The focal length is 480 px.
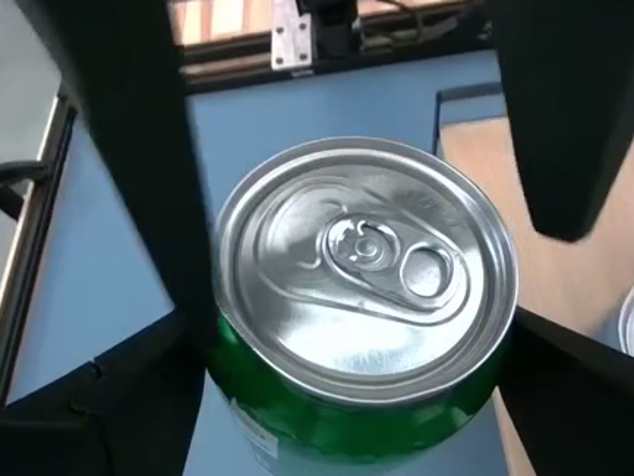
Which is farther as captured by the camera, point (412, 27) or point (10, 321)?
point (412, 27)

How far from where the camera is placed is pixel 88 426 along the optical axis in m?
0.056

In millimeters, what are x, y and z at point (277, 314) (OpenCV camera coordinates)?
(-8, 15, 90)

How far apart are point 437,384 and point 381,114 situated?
19.58 inches

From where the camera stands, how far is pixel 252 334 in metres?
0.088

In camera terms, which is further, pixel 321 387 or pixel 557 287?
pixel 557 287

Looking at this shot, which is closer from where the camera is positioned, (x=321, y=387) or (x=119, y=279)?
(x=321, y=387)

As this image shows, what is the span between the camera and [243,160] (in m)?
0.554

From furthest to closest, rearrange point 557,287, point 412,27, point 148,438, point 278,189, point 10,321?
1. point 412,27
2. point 10,321
3. point 557,287
4. point 278,189
5. point 148,438

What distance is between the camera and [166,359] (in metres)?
0.079

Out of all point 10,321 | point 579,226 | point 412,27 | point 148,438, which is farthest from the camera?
point 412,27

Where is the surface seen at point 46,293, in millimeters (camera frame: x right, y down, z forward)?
(-294, 60, 503)

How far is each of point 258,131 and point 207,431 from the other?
1.111ft

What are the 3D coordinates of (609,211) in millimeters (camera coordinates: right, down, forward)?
(191, -17, 311)

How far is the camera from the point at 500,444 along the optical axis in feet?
1.313

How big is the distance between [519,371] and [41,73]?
2375 millimetres

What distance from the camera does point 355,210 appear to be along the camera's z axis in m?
0.103

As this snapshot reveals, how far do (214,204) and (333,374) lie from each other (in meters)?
0.466

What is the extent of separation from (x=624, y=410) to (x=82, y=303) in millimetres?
519

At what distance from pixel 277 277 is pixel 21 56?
8.240 feet

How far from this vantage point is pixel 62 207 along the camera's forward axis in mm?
553

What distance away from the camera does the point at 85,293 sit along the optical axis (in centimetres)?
49.9

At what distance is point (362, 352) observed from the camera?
3.69 inches
